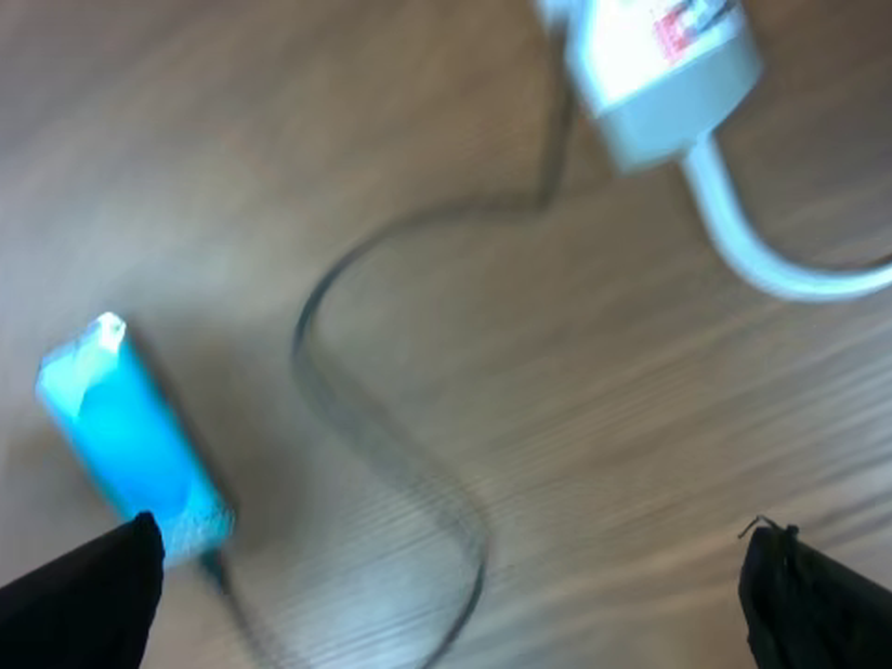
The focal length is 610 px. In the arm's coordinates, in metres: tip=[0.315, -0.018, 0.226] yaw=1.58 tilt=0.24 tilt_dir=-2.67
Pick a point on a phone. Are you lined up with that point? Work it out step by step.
Phone: pixel (101, 396)
Spot straight below the gripper: (504, 306)
Error right in the picture: about -0.242 m
Error up in the picture: about -0.060 m
Picture right, in the arm's axes = (cos(yaw), sin(yaw)) = (cos(1.58), sin(1.58)) = (-0.009, 1.000)
Picture up, in the arm's axes = (-sin(yaw), cos(yaw)) = (-1.000, -0.009)
Move = error right * picture right + error up * picture up = -0.242 * (-0.009, 1.000) + (-0.060) * (-1.000, -0.009) = (0.062, -0.241) m
Target = tip + move = (0.315, -0.018) + (0.062, -0.241) = (0.377, -0.259) m
Length of the move = sqrt(0.062^2 + (-0.241)^2) = 0.249 m
Lined up (within 0.02 m)? 0.249 >= 0.02, so no
